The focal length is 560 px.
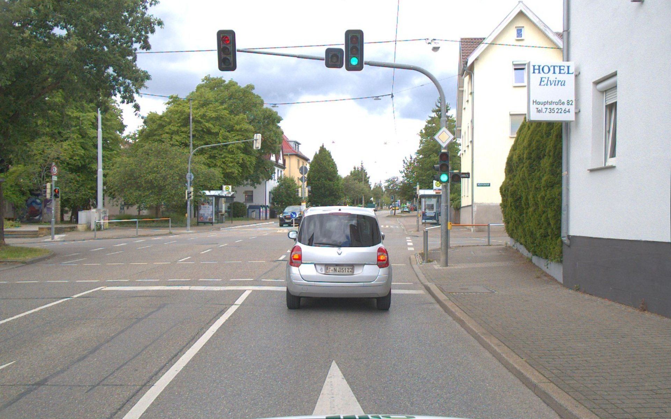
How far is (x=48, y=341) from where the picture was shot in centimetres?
658

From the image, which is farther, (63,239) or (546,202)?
(63,239)

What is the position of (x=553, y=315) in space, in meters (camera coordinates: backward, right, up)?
(-7.74, 2.92, -1.43)

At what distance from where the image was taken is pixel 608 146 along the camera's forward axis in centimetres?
960

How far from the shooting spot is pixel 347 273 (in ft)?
26.7

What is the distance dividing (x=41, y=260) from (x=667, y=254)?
17225mm

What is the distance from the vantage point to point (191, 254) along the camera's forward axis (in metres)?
19.8

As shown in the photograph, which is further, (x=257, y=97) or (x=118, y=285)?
(x=257, y=97)

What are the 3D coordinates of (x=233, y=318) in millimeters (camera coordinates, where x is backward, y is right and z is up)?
(-7862, -1494, -1498)

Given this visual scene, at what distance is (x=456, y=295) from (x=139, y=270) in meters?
8.74

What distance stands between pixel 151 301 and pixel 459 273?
7280mm

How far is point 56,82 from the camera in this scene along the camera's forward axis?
1955cm

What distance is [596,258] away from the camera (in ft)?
31.3

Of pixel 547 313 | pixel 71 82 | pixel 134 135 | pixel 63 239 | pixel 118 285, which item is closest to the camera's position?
pixel 547 313

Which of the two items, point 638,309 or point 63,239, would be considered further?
point 63,239

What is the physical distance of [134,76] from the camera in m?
20.4

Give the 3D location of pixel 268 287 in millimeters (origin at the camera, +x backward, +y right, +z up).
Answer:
(-11037, -1427, -1526)

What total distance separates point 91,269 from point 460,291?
10351 mm

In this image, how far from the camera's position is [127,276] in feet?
43.5

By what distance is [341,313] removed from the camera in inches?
331

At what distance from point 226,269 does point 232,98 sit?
50.1 meters

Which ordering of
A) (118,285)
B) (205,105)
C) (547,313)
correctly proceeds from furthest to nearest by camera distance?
(205,105)
(118,285)
(547,313)

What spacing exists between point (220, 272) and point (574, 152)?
8361mm
